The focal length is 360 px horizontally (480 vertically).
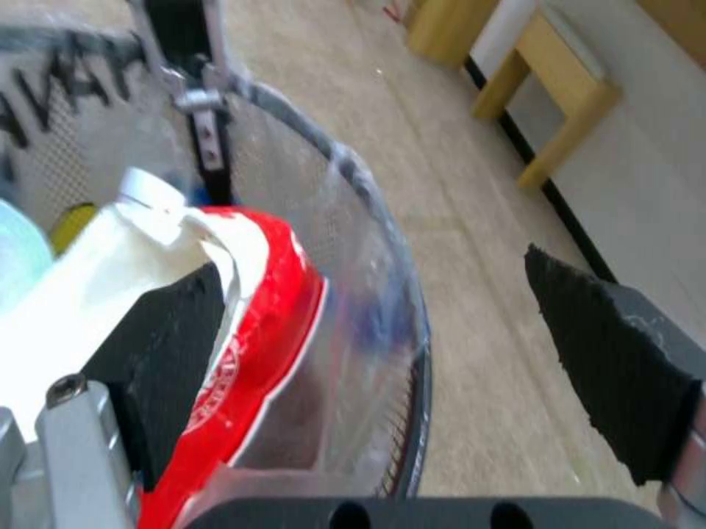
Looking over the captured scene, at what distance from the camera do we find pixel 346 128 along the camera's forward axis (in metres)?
1.03

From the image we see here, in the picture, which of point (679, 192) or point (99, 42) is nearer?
point (99, 42)

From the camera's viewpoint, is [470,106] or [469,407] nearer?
[469,407]

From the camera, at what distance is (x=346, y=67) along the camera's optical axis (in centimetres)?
122.8

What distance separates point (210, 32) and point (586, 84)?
149.1cm

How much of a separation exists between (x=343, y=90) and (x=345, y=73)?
0.299 ft

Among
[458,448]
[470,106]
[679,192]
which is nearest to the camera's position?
[458,448]

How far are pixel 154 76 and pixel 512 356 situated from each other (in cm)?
92.9

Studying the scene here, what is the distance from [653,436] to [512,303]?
3.431 ft

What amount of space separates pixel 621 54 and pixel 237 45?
1.47 meters

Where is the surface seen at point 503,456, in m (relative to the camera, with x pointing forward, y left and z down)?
(0.742, -0.312, 0.299)

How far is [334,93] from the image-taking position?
1.10 m

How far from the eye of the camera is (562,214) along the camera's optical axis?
157.2 centimetres

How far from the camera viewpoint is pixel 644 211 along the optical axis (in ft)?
4.51

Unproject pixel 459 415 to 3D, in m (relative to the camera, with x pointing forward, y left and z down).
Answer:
(0.736, -0.218, 0.232)

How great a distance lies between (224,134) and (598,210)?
66.29 inches

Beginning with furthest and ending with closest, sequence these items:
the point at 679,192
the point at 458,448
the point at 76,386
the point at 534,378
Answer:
the point at 679,192 → the point at 534,378 → the point at 458,448 → the point at 76,386

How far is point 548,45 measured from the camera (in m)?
1.37

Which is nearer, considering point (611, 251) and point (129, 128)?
point (129, 128)

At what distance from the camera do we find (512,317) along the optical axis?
1009 mm

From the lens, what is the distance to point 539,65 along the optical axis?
4.609 ft

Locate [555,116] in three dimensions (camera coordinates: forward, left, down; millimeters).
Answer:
(1627, -922, -507)

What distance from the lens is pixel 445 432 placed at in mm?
697
